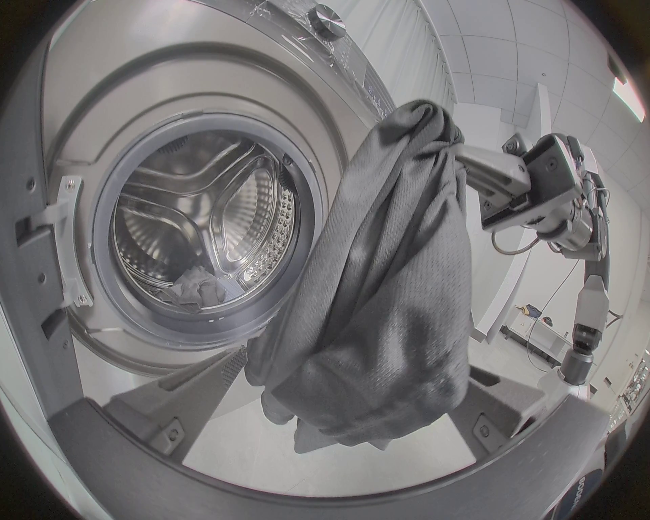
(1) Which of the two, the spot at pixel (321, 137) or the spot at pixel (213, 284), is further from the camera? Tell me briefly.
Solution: The spot at pixel (213, 284).
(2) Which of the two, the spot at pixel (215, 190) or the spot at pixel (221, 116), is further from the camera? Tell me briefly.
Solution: The spot at pixel (215, 190).
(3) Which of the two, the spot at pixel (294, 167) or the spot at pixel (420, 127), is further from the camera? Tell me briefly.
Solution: The spot at pixel (294, 167).
